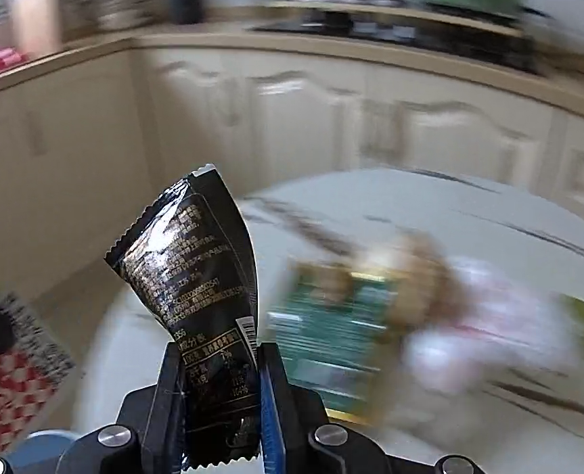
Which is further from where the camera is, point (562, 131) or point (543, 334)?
point (562, 131)

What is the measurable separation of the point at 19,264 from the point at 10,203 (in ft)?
0.611

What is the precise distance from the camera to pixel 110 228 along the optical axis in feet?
4.182

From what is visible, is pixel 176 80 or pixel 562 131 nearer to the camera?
pixel 562 131

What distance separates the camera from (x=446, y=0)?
0.735m

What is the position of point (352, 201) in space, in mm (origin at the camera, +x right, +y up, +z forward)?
(62, 36, 423)

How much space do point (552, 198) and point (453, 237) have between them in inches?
20.61

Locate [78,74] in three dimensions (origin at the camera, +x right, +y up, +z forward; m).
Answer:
(-0.576, 0.464, 0.995)

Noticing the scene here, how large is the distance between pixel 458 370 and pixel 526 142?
66.7 centimetres

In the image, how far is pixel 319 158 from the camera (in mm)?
1008

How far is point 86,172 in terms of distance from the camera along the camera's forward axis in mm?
1128

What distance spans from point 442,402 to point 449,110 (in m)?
0.683

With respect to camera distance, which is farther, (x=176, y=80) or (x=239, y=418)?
(x=176, y=80)

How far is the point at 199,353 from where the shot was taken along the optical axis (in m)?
0.108

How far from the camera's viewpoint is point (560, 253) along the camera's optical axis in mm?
360

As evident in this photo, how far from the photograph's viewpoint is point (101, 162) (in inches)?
45.91

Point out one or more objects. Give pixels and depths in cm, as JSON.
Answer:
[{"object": "crumpled white-pink wrapper", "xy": [486, 330], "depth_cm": 22.4}, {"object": "black snack wrapper", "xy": [195, 270], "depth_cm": 11.2}]

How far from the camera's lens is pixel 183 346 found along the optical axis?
0.353 ft
